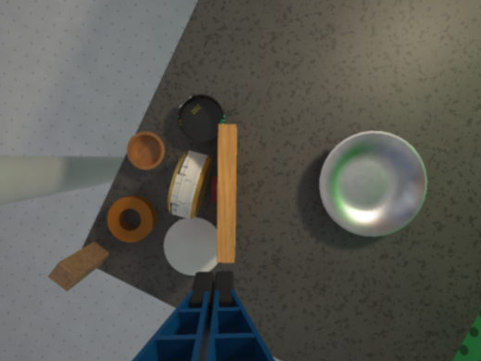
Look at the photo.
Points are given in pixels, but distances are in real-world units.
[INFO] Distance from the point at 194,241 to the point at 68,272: 6 inches
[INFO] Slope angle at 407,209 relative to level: 49°
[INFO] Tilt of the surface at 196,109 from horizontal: 0°
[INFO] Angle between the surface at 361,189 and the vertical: 90°
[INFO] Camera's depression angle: 85°
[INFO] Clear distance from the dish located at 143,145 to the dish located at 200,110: 1 inch
